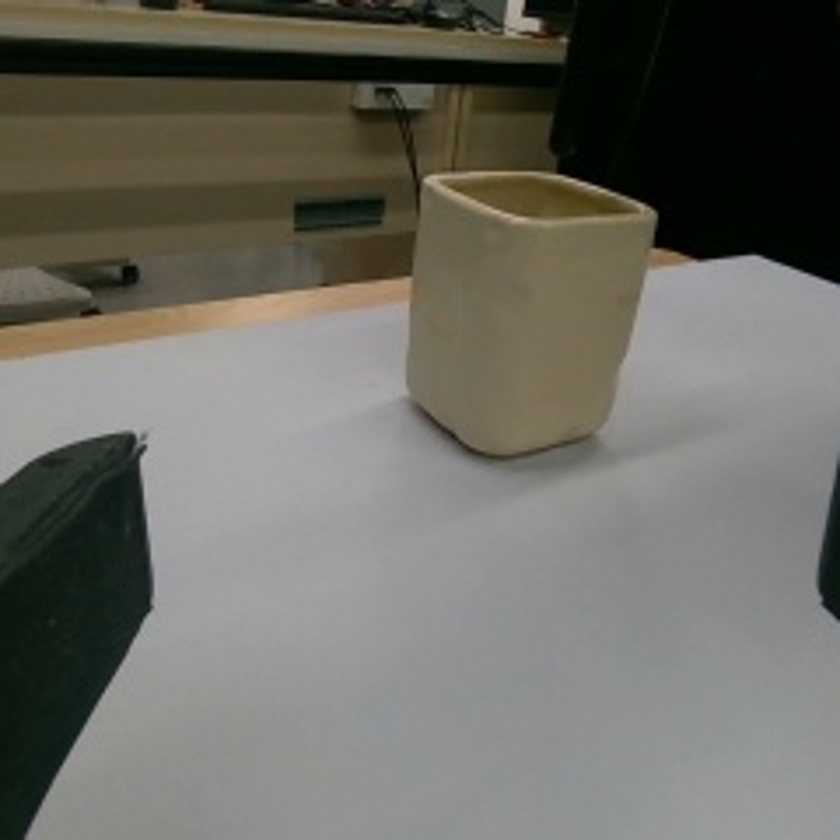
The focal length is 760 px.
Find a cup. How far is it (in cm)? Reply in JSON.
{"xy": [533, 239], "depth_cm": 28.2}
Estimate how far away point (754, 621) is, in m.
0.259
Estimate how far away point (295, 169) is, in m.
1.504
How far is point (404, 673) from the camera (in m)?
0.226
